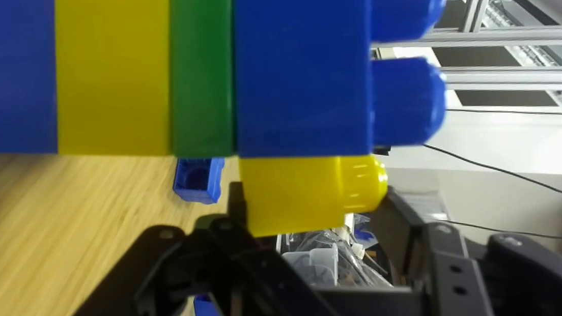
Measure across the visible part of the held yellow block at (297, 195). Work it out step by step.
True size ~ 5.7 cm
Edges: (245, 198), (386, 192)
Size in the image = sqrt((386 - 245)**2 + (198 - 192)**2) = 141 px
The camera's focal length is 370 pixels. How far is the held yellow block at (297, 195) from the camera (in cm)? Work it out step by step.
Distance from the camera = focal length * true size / size in the image = 370 * 5.7 / 141 = 15.0 cm
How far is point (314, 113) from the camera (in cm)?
11.1
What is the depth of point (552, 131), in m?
2.014
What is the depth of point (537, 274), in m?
0.103
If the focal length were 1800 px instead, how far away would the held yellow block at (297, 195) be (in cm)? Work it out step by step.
Distance from the camera = focal length * true size / size in the image = 1800 * 5.7 / 141 = 72.8 cm
